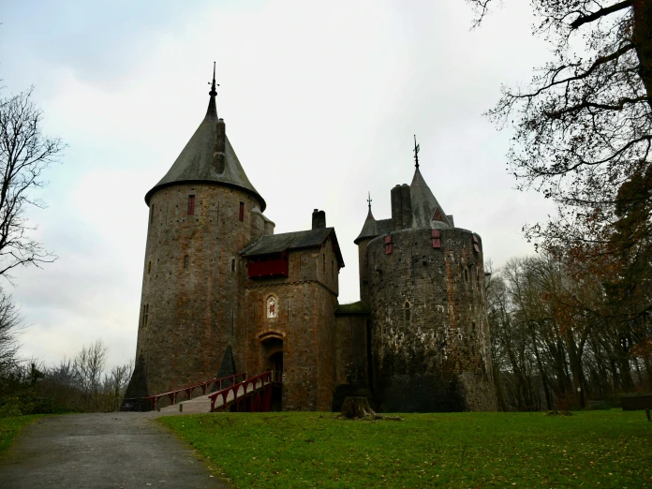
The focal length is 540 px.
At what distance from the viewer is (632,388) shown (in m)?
32.6

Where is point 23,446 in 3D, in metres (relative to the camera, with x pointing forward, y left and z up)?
(12.48, 6.92, -4.63)

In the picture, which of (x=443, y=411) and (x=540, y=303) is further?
(x=540, y=303)

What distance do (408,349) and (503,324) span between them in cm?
1240

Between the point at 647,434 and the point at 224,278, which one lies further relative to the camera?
the point at 224,278

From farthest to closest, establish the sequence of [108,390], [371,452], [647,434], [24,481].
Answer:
[108,390], [647,434], [371,452], [24,481]

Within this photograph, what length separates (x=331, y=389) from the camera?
29937 mm

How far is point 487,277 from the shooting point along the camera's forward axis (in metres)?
43.8

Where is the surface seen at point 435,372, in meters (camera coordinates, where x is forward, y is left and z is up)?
(28.96, -5.90, -6.92)

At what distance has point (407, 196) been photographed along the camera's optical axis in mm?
33553

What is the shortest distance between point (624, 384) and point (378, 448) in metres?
27.4

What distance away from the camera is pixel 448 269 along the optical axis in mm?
30496

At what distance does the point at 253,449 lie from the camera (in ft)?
39.4

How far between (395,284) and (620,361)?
13615 millimetres

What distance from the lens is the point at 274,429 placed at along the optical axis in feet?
50.0

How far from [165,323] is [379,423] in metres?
15.6

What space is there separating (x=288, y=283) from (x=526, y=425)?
16.2 m

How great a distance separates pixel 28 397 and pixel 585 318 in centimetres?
2121

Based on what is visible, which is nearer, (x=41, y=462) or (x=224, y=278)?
(x=41, y=462)

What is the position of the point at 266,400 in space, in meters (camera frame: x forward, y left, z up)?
(27.90, 3.08, -8.08)

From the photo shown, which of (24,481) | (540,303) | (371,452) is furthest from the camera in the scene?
(540,303)

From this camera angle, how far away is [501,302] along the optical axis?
137ft

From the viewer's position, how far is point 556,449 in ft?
39.8
